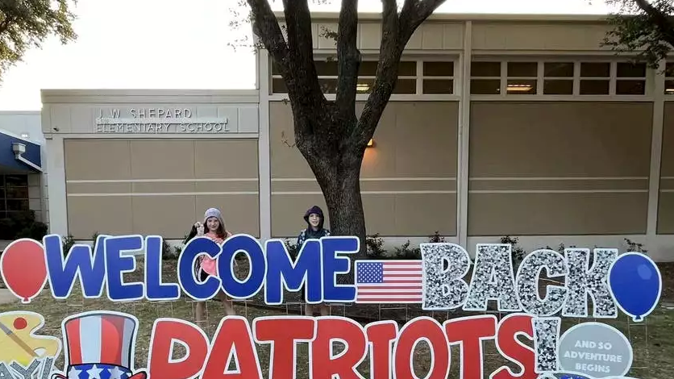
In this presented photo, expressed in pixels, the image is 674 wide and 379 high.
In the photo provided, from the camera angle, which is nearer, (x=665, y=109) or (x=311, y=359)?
(x=311, y=359)

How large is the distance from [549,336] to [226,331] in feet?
8.41

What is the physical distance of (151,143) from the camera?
11.0m

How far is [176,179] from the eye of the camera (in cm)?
1110

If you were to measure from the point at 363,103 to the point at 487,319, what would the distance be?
8.73 metres

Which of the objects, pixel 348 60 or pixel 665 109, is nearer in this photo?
pixel 348 60

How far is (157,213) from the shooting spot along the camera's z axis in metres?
11.1

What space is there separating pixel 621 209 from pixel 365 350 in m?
11.5

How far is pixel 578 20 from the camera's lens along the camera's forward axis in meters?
12.1

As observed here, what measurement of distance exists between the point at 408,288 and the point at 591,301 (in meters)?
1.46

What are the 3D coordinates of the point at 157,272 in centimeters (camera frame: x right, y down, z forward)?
(-149, 68, 362)

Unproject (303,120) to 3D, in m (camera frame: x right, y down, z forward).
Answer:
(-0.46, -0.88, 5.97)

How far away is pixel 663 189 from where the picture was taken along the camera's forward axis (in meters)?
12.6

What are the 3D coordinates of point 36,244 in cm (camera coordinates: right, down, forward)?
(-239, 44, 339)

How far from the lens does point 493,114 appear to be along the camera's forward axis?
12064mm

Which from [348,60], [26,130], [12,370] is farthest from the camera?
[26,130]

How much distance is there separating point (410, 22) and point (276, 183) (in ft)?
19.7

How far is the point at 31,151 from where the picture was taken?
60.8ft

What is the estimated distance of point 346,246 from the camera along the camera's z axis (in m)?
3.94

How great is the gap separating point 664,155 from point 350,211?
1053 cm

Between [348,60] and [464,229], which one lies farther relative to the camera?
[464,229]

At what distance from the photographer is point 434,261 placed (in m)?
4.09

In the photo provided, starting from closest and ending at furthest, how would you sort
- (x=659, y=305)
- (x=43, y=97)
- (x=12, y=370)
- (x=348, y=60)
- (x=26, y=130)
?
(x=12, y=370) → (x=348, y=60) → (x=659, y=305) → (x=43, y=97) → (x=26, y=130)
